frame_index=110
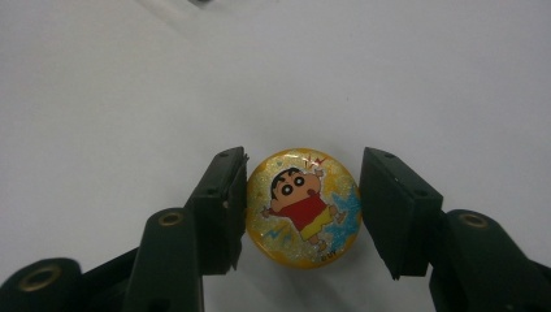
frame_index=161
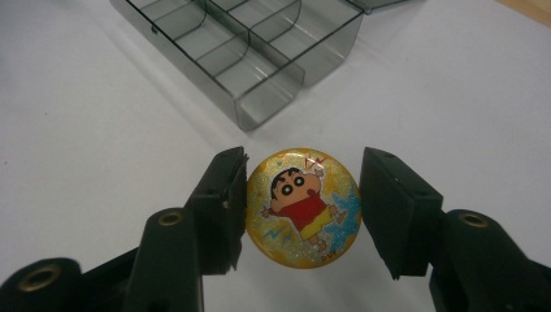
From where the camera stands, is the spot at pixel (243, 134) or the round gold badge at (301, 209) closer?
the round gold badge at (301, 209)
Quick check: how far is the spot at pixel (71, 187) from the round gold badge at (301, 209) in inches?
around 6.9 inches
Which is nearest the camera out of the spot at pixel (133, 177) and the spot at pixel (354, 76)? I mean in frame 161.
the spot at pixel (133, 177)
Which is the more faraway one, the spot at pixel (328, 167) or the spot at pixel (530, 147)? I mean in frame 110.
the spot at pixel (530, 147)
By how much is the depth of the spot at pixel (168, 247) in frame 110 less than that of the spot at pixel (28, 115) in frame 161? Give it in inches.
6.1 inches
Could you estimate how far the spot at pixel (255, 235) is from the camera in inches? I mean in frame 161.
around 3.4 inches
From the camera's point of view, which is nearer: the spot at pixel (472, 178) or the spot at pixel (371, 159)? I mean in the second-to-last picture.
the spot at pixel (371, 159)
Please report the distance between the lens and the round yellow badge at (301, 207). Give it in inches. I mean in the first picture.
around 3.4 inches
